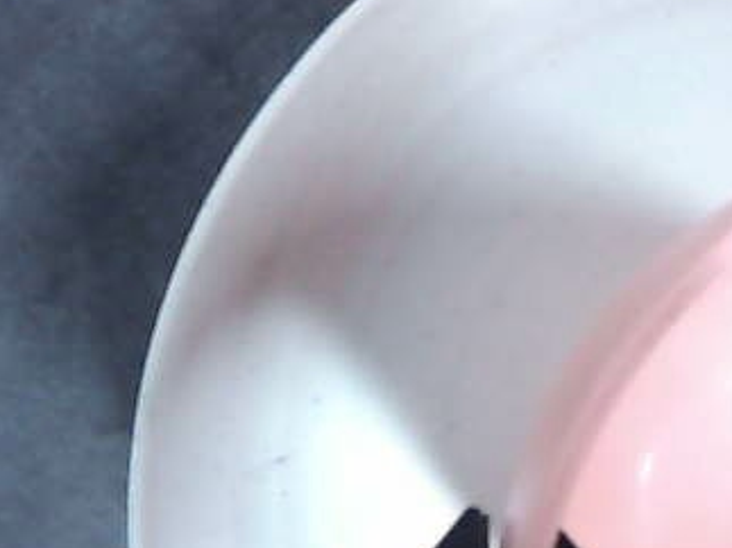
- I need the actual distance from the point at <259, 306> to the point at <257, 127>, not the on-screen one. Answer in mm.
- 26 mm.
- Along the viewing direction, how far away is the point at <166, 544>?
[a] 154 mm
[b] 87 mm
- a
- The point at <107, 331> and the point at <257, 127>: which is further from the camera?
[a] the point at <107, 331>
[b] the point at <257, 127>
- a
